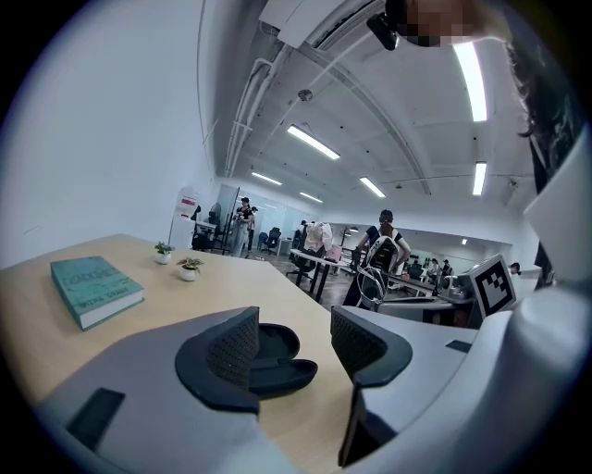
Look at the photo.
What's the distance from my viewpoint to the case, in m? Reply in plain English. The distance from the camera to the case comes out to 0.20 metres.
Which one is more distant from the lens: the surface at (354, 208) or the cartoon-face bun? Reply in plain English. I don't see the cartoon-face bun anywhere in the frame.
How far back from the lens is the surface at (236, 171), in m? Reply in plain English. The surface at (236, 171) lies at roughly 4.88 metres from the camera.
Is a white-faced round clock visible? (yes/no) No.
